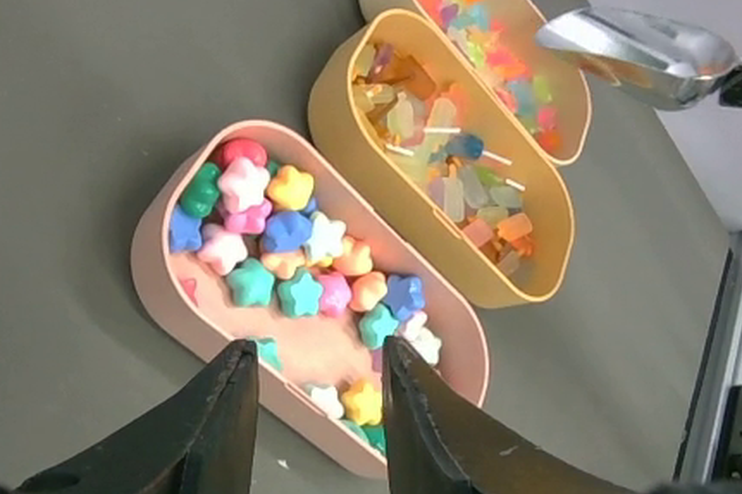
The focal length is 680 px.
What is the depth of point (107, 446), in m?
0.09
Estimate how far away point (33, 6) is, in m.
0.29
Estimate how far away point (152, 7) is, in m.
0.32
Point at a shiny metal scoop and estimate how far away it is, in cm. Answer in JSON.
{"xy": [661, 61], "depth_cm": 38.0}
